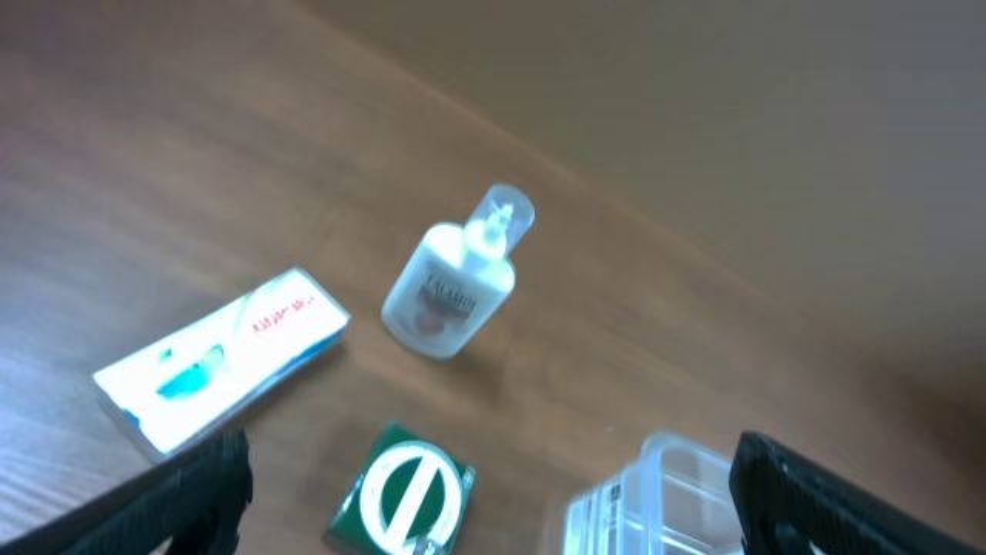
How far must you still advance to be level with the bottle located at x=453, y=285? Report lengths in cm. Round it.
20

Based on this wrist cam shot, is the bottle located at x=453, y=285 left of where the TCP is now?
yes

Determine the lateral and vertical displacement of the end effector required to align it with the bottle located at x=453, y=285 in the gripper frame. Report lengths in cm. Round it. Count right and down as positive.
-2, 6

